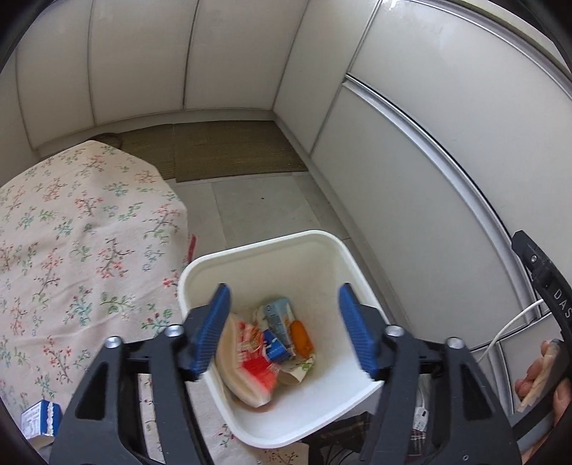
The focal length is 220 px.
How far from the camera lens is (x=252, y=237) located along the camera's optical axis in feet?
1.94

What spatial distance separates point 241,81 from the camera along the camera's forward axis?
0.73m

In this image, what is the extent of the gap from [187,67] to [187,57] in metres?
0.04

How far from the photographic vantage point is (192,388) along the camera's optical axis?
0.507 ft

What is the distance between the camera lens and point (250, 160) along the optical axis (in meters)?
0.77

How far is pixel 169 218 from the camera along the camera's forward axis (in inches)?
10.61

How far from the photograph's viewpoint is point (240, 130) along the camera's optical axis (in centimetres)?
87.1

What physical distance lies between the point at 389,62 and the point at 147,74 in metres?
0.79

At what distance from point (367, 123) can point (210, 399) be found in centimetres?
60.2

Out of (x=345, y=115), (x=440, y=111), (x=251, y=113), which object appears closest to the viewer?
(x=440, y=111)

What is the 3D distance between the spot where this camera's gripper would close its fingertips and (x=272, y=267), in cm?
17.5

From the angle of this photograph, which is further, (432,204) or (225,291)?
(432,204)

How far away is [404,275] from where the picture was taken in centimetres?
45.8

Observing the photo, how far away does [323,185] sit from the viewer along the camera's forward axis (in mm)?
752

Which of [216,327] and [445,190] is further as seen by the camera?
[445,190]

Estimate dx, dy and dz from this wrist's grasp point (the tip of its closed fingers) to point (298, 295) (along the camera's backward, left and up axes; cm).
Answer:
(-28.8, -2.6, -8.5)

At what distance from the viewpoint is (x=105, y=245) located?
201 mm

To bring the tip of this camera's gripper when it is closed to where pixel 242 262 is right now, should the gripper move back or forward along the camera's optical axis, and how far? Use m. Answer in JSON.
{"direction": "forward", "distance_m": 0.133}

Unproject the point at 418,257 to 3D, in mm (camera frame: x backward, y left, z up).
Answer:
(-417, -290, -51)

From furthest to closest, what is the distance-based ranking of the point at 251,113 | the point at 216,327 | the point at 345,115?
1. the point at 251,113
2. the point at 345,115
3. the point at 216,327

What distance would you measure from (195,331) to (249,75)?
944 mm

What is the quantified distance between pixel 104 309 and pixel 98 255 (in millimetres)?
70

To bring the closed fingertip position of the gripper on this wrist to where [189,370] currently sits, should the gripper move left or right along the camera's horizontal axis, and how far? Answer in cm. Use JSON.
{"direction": "left", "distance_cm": 3.2}

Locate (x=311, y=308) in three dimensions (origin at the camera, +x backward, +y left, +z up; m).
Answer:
(-0.395, -0.048, -0.140)

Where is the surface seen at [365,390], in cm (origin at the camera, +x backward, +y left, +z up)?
(-19.2, -9.1, -17.8)

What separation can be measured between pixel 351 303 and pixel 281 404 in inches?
13.26
